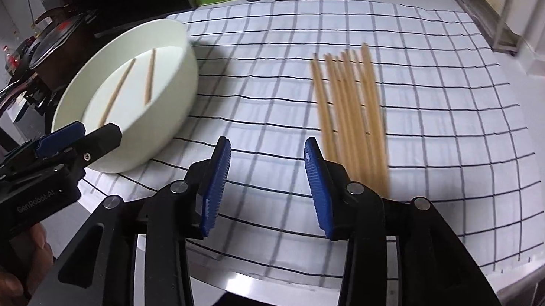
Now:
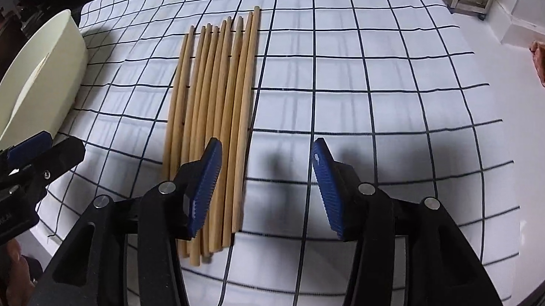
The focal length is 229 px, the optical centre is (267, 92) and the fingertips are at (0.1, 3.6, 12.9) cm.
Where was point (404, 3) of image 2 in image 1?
[463, 46]
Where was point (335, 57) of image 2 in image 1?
[426, 87]
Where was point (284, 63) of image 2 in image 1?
[396, 90]
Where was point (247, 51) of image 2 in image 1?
[370, 79]
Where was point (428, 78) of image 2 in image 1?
[482, 101]
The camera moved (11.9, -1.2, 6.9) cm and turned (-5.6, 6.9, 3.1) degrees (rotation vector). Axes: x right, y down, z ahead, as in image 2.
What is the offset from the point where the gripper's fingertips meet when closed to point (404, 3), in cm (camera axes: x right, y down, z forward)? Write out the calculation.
In image 1: (463, 46)
Lens distortion: too large to triangulate
Depth by eye ≈ 22.7 cm
Right of the camera ≈ 16.7 cm
Down from the camera ≈ -10.8 cm
From the fingertips = (right, down, depth) - fingertips = (16.7, -10.8, 22.7) - (0.1, 3.6, 12.9) = (16.6, -14.4, 9.8) cm
Would the fingertips close on that exact spot? no
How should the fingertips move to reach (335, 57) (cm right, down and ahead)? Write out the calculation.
In image 1: (426, 87)
Lens distortion: too large to triangulate
Depth by eye ≈ 20.7 cm
Right of the camera ≈ 6.4 cm
Down from the camera ≈ -3.3 cm
From the fingertips = (right, down, depth) - fingertips = (6.4, -3.3, 20.7) - (0.1, 3.6, 12.9) = (6.3, -6.9, 7.8) cm
Would the fingertips close on that exact spot? no
